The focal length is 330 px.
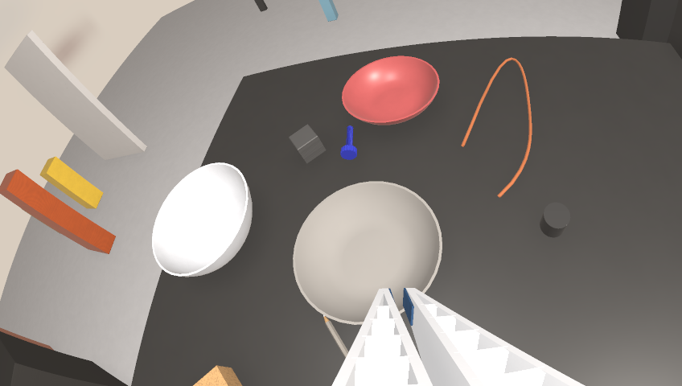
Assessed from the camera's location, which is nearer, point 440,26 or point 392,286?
point 392,286

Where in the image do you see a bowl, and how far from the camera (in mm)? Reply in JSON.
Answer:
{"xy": [366, 249], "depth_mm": 409}

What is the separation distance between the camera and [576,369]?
0.254m

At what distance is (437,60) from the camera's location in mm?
553

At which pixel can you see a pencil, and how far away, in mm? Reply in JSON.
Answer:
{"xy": [336, 337], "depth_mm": 359}

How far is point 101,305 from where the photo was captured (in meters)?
1.663

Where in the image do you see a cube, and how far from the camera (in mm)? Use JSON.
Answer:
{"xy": [307, 143], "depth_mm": 494}

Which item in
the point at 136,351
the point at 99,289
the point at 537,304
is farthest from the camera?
the point at 99,289

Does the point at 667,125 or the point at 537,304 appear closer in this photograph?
the point at 537,304

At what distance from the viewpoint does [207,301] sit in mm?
449

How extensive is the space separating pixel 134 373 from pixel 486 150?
64.4 cm

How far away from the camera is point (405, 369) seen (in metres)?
0.068

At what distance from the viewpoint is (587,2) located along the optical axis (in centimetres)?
165.6

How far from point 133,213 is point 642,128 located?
250.6cm

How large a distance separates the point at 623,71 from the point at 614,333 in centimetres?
44.0

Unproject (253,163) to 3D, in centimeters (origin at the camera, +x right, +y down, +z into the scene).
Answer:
(-15.1, -5.1, 56.5)

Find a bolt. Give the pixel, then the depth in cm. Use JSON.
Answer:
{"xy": [349, 149], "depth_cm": 47.7}

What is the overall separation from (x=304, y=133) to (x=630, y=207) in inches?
18.79

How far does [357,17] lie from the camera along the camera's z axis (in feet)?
7.565

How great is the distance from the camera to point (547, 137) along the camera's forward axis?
0.403 metres

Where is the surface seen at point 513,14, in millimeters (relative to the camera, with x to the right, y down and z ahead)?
(1141, -1178, 1792)
